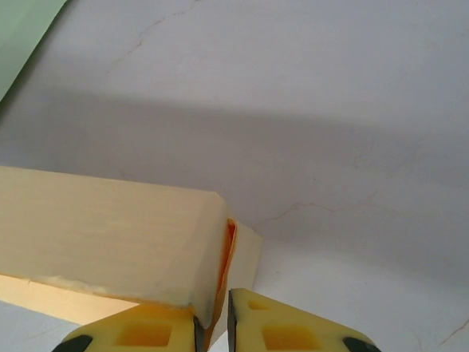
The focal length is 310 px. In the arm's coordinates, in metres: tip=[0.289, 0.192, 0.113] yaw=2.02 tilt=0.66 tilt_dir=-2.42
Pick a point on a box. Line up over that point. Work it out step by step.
Box: pixel (79, 227)
Spot straight below the gripper: (216, 303)
Error right in the image ≈ -0.039 m
Error up in the image ≈ 0.022 m
Image right, in the arm's axes = (cos(yaw), sin(yaw)) = (cos(2.02), sin(2.02)) = (-0.434, 0.901)
Image up, in the arm's axes = (-sin(yaw), cos(yaw)) = (-0.901, -0.434)
Move = error right * image right + error up * image up = -0.039 * (-0.434, 0.901) + 0.022 * (-0.901, -0.434) = (-0.003, -0.045) m
Goal = tip + move = (0.289, 0.192) + (-0.003, -0.045) = (0.286, 0.147) m
Distance to move = sqrt((-0.003)^2 + (-0.045)^2) = 0.045 m
Lined up already (within 0.02 m)? 0.045 >= 0.02, so no
